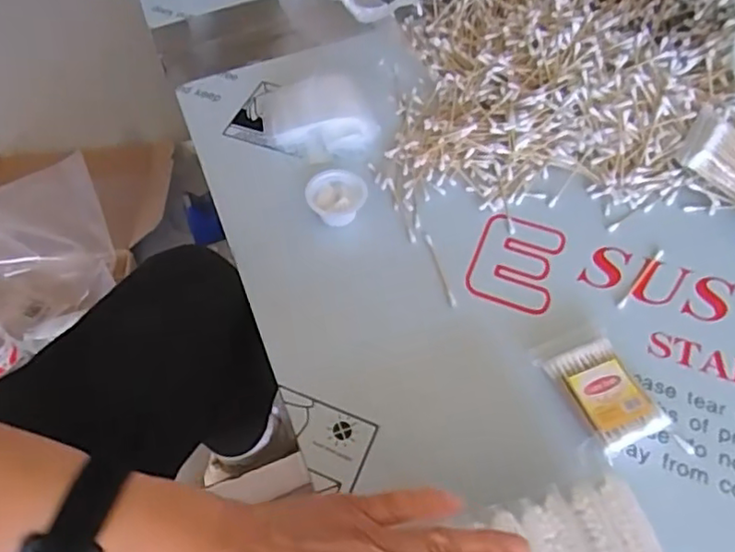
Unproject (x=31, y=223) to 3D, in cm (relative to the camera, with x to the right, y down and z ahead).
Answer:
(-55.3, -8.6, 98.7)

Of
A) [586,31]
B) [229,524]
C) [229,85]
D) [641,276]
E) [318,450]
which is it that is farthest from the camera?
[229,85]

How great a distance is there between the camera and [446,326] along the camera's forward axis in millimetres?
519

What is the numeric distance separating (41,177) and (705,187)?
0.97 m

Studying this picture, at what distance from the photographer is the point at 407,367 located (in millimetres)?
511

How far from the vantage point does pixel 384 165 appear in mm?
608

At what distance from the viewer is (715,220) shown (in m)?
0.57

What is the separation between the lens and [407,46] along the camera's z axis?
0.69 meters

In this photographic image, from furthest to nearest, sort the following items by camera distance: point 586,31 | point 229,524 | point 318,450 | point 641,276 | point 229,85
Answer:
1. point 229,85
2. point 586,31
3. point 641,276
4. point 318,450
5. point 229,524

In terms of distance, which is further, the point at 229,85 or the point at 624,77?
the point at 229,85

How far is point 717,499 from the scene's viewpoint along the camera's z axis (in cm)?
44.8

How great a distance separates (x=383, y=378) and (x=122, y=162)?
2.912ft

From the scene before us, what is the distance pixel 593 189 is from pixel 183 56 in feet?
1.59

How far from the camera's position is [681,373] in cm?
49.4

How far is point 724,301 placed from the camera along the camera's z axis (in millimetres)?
527

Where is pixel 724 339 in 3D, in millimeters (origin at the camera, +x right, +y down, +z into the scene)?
(275, 48, 509)

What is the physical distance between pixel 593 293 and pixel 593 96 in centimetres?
18.7

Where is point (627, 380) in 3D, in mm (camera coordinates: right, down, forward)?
(187, 75, 471)

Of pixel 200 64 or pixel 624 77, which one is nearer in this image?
pixel 624 77

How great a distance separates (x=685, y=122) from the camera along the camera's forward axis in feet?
1.89

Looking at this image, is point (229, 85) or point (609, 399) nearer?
point (609, 399)

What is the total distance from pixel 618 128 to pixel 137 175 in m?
0.91

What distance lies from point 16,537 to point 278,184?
1.340 feet
